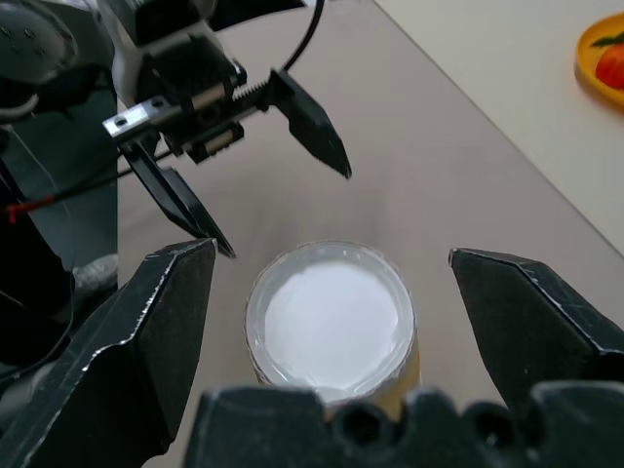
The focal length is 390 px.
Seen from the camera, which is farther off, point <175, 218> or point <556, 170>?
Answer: point <556, 170>
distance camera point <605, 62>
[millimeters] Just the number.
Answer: 400
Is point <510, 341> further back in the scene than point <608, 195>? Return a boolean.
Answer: false
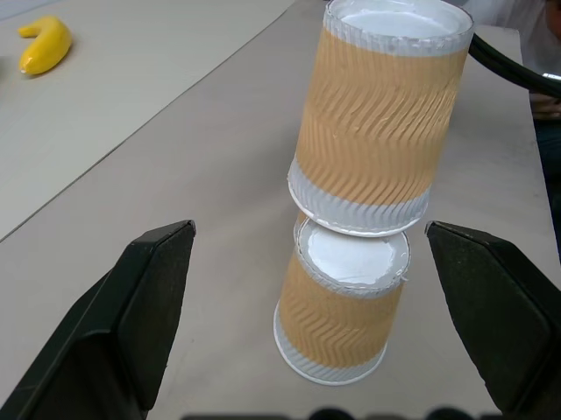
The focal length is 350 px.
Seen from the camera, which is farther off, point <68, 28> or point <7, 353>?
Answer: point <68, 28>
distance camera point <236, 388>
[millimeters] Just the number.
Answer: 180
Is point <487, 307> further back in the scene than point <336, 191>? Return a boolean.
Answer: false
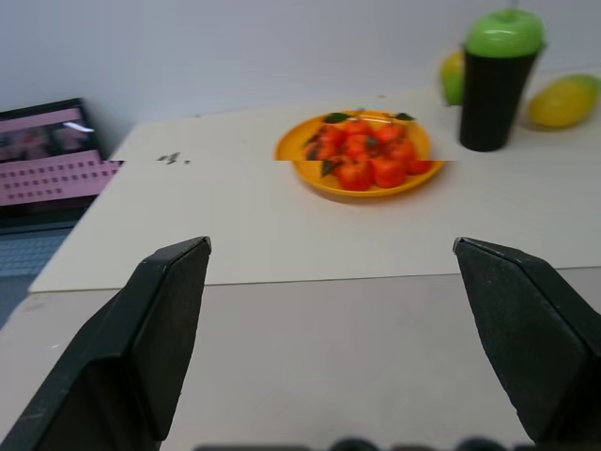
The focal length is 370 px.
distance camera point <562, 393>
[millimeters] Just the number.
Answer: 63
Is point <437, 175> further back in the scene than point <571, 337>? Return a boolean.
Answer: true
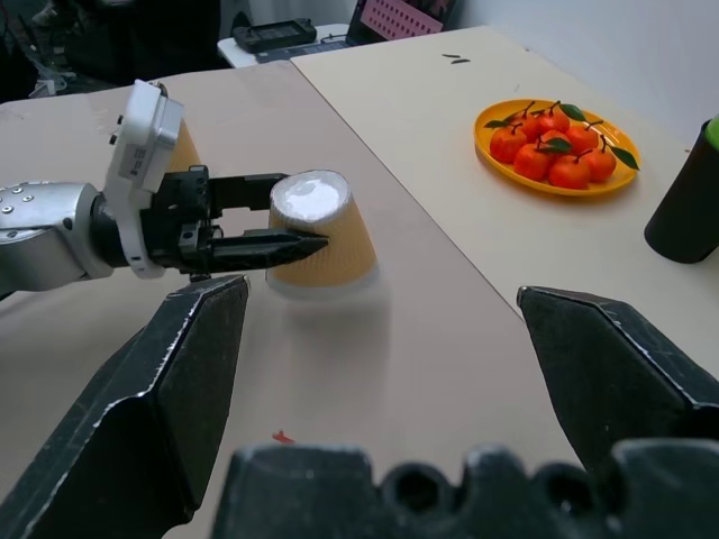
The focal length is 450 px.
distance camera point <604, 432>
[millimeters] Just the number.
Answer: 71
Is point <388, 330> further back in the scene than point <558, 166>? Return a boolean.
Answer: false
